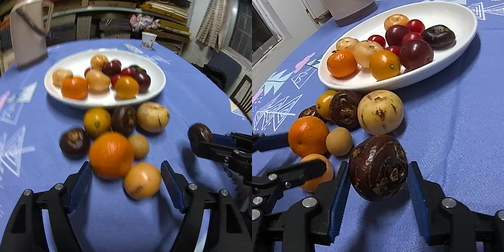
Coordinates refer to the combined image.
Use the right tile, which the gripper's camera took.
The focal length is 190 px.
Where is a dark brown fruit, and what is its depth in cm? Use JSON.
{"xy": [379, 167], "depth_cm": 10.7}
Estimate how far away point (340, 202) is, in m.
0.087
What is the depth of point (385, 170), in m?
0.109
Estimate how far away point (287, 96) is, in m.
0.370
